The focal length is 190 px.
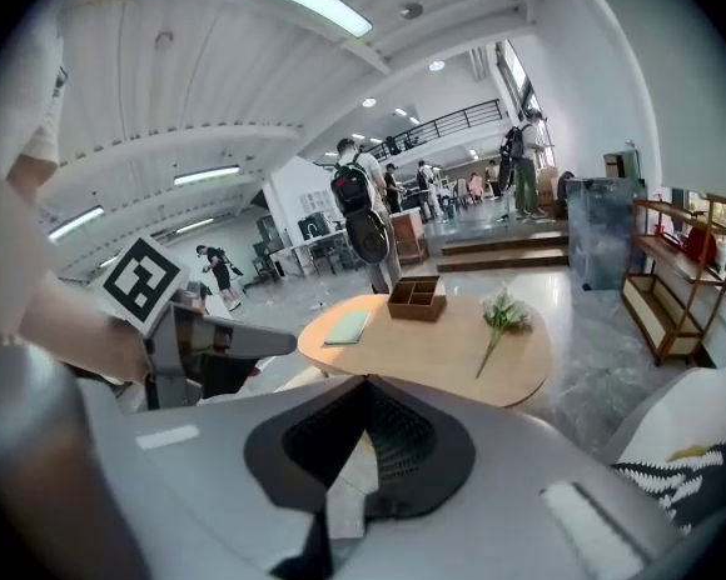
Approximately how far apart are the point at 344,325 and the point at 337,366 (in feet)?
0.78

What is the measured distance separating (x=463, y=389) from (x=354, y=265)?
307.1 centimetres

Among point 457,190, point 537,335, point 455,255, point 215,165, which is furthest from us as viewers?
point 457,190

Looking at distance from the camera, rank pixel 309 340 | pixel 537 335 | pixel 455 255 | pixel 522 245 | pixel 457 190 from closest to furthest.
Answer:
pixel 537 335, pixel 309 340, pixel 522 245, pixel 455 255, pixel 457 190

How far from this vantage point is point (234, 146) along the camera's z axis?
2.33 metres

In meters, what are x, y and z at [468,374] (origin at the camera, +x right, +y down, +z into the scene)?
(0.259, 0.210, 0.408)

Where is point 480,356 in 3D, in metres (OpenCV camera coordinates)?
(0.309, 0.180, 0.438)

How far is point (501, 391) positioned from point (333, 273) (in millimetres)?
3432

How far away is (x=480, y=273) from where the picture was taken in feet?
5.67

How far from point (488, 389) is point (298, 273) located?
4.53m

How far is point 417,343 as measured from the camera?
1.902 feet

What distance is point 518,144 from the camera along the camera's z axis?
4.973 ft

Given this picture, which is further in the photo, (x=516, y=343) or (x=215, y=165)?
(x=215, y=165)

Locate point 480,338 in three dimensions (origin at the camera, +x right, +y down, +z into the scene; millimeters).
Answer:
(343, 144, 495)

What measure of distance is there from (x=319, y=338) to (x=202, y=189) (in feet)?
14.04

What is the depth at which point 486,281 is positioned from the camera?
1545 millimetres

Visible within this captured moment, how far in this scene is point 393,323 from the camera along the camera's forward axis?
728mm

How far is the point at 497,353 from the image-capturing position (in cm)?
42.2

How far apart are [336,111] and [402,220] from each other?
2050 millimetres

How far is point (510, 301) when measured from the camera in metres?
0.46

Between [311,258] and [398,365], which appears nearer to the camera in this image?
[398,365]

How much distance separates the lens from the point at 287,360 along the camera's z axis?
1.50 m

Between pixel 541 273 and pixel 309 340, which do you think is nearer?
pixel 309 340
